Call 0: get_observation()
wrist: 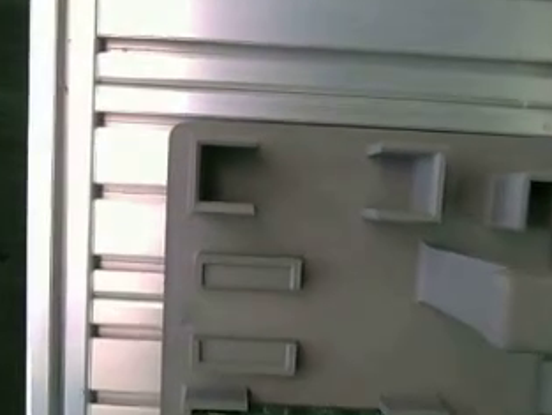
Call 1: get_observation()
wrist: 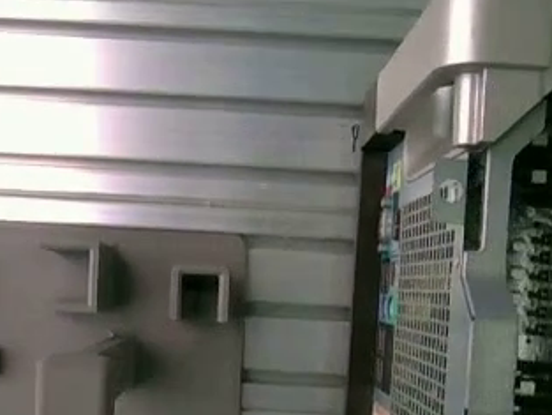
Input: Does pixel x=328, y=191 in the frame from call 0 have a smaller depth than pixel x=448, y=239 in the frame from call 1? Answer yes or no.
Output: No
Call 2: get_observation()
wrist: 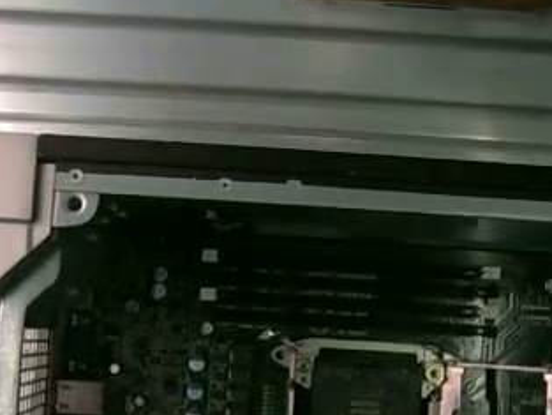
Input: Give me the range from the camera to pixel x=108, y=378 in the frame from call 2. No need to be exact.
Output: About 36 cm
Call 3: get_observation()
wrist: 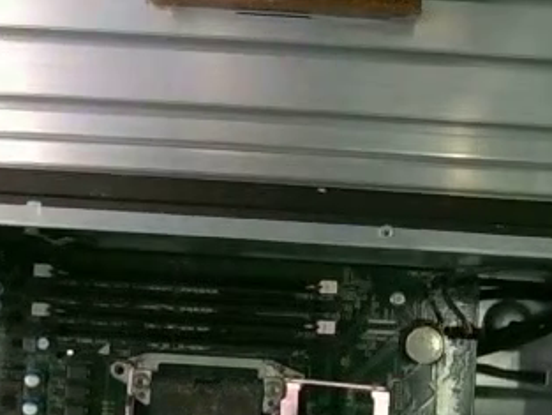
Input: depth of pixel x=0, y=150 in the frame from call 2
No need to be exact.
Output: About 23 cm
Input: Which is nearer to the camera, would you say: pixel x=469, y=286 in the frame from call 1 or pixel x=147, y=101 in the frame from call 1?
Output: Pixel x=469, y=286 in the frame from call 1
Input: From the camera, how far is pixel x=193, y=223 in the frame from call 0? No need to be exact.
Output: About 39 cm
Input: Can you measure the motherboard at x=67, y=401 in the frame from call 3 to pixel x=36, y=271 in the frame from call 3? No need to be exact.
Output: About 7 cm
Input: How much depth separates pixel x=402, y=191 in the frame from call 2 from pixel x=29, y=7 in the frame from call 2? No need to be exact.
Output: About 18 cm
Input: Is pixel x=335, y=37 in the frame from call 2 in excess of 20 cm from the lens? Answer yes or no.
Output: Yes
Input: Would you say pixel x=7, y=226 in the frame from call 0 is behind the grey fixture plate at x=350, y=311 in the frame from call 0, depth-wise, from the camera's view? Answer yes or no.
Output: Yes
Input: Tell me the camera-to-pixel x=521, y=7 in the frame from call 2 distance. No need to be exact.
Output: About 44 cm
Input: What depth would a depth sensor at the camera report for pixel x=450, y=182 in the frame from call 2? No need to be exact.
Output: About 24 cm
